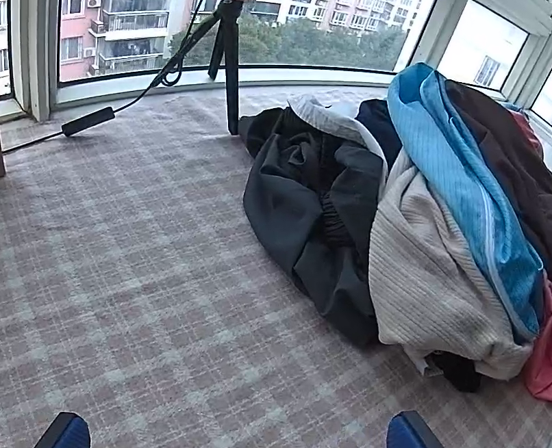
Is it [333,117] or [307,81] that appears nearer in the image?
[333,117]

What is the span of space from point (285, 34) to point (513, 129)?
19.62 inches

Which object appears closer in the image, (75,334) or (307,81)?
(75,334)

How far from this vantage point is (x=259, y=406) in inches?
11.88

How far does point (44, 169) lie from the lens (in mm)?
442

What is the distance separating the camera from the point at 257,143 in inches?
21.06

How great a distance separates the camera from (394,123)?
451mm

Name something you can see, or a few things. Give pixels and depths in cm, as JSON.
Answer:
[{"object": "tripod", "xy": [231, 52], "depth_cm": 55.0}, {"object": "checked cloth", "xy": [81, 314], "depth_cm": 31.8}]

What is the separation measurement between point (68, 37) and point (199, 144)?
26.3 cm

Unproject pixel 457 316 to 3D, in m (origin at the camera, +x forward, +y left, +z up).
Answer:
(0.322, -0.152, -0.071)

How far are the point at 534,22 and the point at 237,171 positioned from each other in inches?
49.39

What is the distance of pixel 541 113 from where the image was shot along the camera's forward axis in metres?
1.419

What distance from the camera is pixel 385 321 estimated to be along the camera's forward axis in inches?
13.22

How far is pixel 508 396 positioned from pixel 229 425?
0.303 m

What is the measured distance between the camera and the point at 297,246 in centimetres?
39.8

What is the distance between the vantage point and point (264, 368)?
1.079ft

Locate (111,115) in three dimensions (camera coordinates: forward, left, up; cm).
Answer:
(51.6, 21.1, 14.9)

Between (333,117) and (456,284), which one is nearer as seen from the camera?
(456,284)
